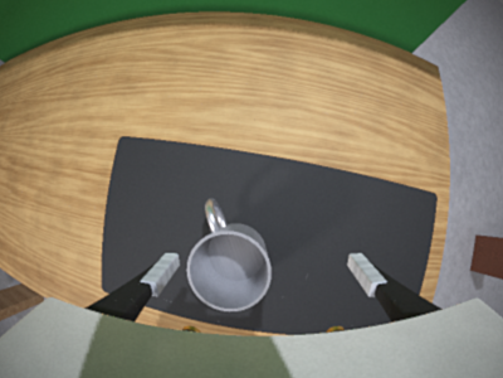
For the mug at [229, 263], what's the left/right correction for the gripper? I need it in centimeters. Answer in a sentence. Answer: The side offset from the fingertips to the mug at [229, 263] works out to 4.8 centimeters to the left.
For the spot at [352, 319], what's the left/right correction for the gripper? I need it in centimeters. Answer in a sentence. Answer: The side offset from the fingertips to the spot at [352, 319] works out to 14.4 centimeters to the right.
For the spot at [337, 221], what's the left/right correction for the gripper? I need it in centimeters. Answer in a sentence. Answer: The side offset from the fingertips to the spot at [337, 221] works out to 10.7 centimeters to the right.
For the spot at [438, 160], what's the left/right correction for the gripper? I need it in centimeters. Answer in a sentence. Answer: The side offset from the fingertips to the spot at [438, 160] works out to 31.8 centimeters to the right.
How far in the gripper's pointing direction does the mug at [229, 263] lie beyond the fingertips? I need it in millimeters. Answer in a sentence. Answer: The forward offset of the mug at [229, 263] from the gripper's fingertips along the tool axis is 175 millimeters.
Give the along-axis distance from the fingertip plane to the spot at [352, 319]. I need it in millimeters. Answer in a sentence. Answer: The forward offset of the spot at [352, 319] from the gripper's fingertips along the tool axis is 162 millimeters.
